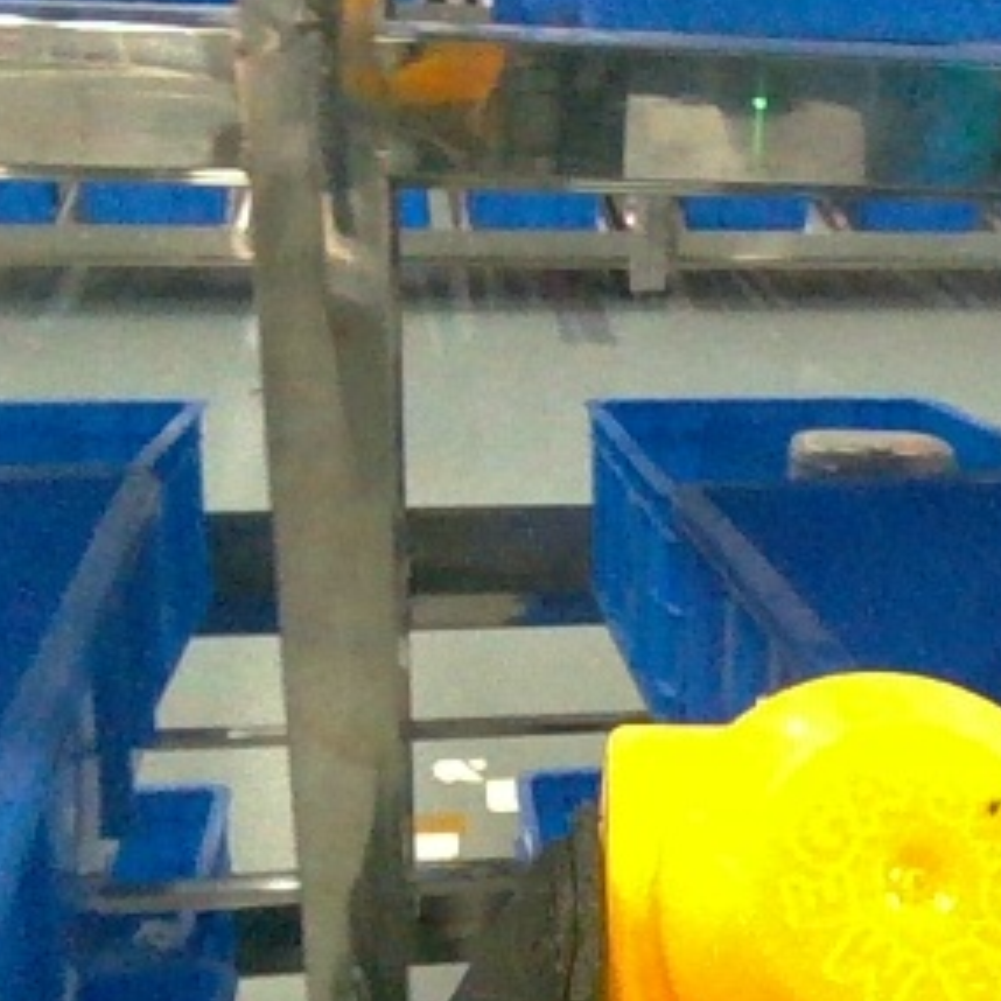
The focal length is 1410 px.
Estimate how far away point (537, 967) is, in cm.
7.2
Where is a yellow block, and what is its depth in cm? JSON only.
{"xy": [887, 915], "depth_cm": 6.9}
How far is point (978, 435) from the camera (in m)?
1.19
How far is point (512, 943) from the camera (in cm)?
7.3
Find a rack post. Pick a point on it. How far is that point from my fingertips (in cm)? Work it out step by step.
Where the fingertips would meet: at (808, 896), depth ≈ 10.0 cm
Rack post: at (323, 407), depth ≈ 43.1 cm
Forward = object depth - fingertip depth = 43.1 - 10.0 = 33.1 cm
Right of the fingertips ≈ -12.0 cm
Down from the fingertips ≈ -7.6 cm
Straight-line distance = sqrt(forward^2 + right^2 + down^2) = sqrt(33.1^2 + (-12.0)^2 + (-7.6)^2) = 36.0 cm
